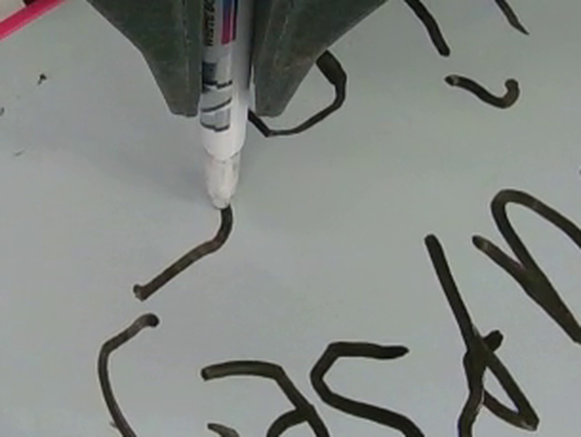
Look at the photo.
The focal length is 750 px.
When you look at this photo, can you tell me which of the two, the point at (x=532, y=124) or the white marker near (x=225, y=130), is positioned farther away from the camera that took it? point at (x=532, y=124)
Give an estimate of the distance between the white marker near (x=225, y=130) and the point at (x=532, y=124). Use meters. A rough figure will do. 0.08
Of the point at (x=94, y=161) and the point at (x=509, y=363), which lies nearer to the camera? point at (x=509, y=363)
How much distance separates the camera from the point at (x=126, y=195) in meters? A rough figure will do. 0.19
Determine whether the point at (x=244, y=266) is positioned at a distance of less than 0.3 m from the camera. yes
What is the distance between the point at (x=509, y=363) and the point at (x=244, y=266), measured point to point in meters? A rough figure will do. 0.06
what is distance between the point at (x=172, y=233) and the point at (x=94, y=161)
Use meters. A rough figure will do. 0.03
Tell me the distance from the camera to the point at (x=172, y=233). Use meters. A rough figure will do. 0.19
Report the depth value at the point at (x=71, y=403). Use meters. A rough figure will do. 0.17
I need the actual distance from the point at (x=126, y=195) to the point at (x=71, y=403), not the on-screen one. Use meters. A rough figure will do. 0.06
